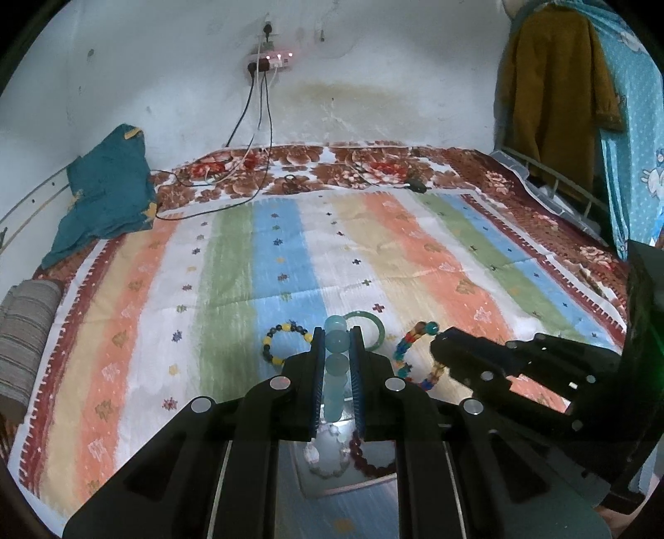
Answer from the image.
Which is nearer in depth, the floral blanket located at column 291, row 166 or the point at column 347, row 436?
point at column 347, row 436
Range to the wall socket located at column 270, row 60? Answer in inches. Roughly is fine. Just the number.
25
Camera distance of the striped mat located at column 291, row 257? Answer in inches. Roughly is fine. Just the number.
20
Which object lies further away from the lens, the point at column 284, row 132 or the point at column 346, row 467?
point at column 284, row 132
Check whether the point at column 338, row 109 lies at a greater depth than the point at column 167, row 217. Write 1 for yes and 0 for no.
1
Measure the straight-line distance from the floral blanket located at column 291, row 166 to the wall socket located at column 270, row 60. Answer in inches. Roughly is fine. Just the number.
16
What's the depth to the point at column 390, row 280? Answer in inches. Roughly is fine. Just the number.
18
